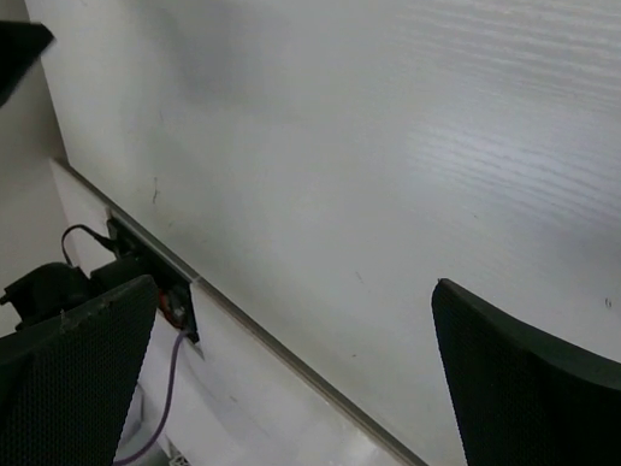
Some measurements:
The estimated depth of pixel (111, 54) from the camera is 0.453 m.
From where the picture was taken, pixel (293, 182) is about 0.325 m away.
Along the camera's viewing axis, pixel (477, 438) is 0.111 m out.
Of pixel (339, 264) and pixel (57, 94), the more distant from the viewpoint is pixel (57, 94).
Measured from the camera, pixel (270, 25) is 0.281 m away.
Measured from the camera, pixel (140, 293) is 0.137 m away.
